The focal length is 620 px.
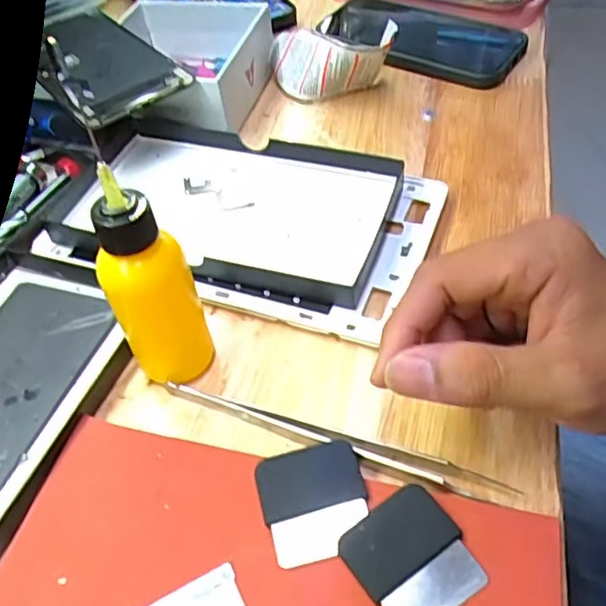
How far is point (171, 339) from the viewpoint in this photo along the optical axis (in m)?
0.26

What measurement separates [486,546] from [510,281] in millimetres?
95

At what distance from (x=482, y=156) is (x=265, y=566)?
267 millimetres

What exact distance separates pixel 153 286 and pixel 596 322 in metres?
0.16

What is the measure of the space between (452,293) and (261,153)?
18.4cm

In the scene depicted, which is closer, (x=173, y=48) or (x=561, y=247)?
(x=561, y=247)

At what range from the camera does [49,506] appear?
0.786ft

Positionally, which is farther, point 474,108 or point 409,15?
point 409,15

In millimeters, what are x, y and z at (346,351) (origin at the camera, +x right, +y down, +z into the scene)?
(20, 22, 287)

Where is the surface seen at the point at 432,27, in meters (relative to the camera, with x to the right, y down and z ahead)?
(0.101, -0.214, 0.480)

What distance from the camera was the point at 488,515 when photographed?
22.9 centimetres

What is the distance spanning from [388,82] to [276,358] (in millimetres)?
232

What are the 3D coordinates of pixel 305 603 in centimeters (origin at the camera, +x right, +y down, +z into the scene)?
(0.1, 10.2, 21.1)

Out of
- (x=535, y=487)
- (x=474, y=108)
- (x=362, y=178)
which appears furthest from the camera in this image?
(x=474, y=108)

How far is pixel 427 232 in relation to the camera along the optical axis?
329 mm

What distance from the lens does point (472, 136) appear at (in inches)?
15.14

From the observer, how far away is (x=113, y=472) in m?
0.25

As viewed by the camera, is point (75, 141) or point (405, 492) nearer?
point (405, 492)

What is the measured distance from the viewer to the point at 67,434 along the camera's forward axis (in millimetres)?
261

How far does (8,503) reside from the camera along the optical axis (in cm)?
24.7

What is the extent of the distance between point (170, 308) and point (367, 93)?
0.24 meters

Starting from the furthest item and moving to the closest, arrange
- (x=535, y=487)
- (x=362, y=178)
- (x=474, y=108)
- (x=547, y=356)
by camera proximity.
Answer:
(x=474, y=108), (x=362, y=178), (x=535, y=487), (x=547, y=356)

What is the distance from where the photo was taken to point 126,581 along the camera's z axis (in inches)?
8.68
